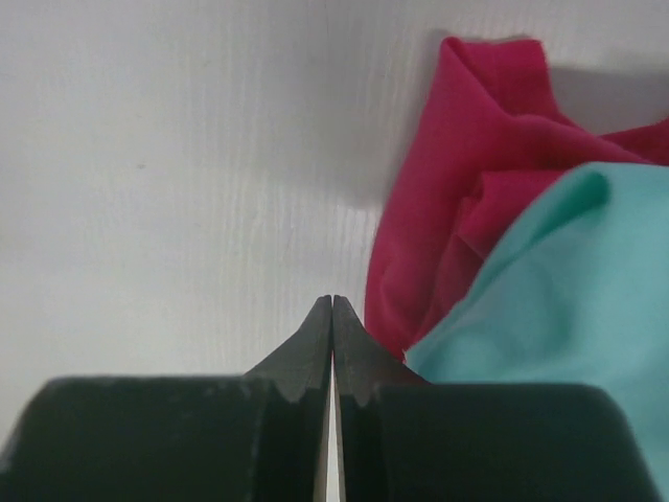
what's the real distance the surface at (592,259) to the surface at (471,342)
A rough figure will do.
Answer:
about 4 cm
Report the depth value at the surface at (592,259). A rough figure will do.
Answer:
about 9 cm
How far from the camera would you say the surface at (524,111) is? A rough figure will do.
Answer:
about 14 cm
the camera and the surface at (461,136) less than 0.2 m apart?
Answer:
yep
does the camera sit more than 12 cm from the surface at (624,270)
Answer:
nope
